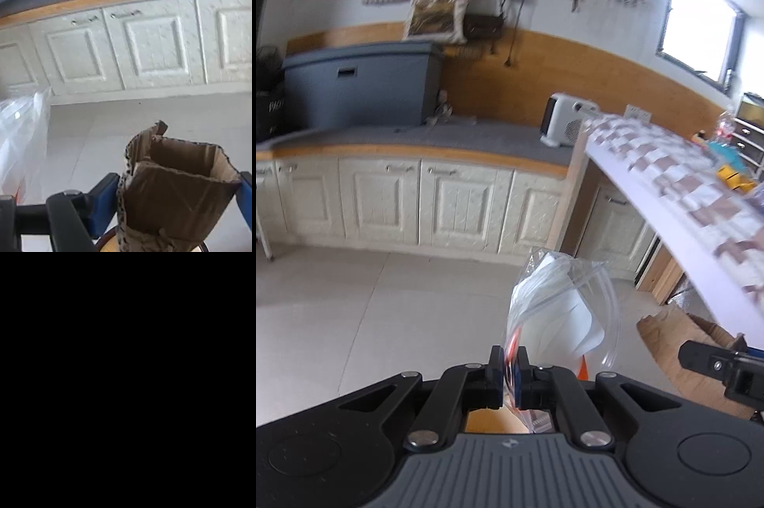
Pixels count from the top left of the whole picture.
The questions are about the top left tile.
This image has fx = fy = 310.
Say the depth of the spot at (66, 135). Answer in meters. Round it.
Roughly 1.32 m
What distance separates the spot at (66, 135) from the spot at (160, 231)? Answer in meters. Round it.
Roughly 1.22 m
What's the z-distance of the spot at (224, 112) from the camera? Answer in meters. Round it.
Roughly 1.16 m
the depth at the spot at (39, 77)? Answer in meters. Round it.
Roughly 1.39 m
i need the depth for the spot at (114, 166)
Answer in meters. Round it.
Roughly 1.11 m
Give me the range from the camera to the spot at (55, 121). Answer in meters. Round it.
Roughly 1.42 m
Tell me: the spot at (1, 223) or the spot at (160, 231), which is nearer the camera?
The spot at (1, 223)
